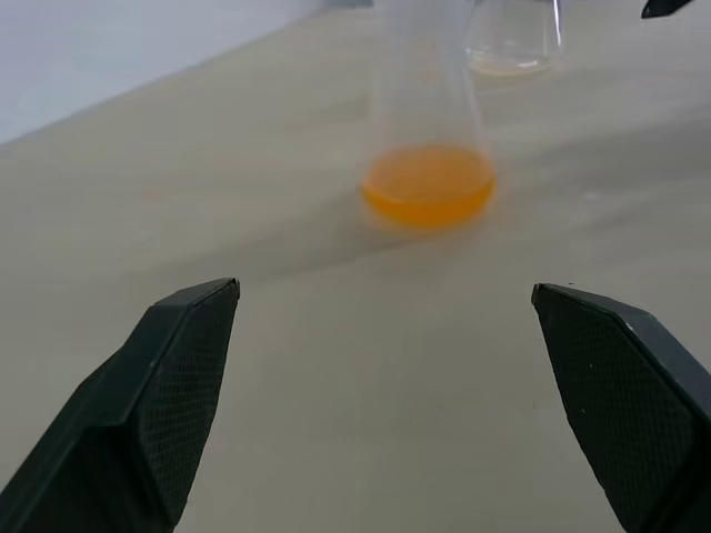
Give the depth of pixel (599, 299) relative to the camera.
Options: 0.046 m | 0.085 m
0.085 m
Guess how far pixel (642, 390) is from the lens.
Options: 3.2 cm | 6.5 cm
6.5 cm
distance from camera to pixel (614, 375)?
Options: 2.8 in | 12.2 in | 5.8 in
2.8 in
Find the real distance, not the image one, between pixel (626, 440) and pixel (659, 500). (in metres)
0.009 m
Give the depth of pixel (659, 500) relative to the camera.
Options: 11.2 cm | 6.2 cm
6.2 cm
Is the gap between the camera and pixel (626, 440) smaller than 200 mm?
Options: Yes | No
Yes
